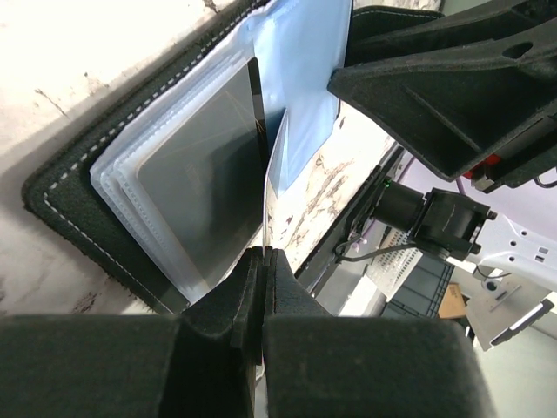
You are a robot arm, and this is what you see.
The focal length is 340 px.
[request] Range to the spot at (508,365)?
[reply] 2906 millimeters or so.
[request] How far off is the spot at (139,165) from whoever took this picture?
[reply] That's 87 millimeters.
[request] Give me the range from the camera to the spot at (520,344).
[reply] It's 2997 millimeters away.
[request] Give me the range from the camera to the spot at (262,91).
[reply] Somewhere near 122 millimeters.
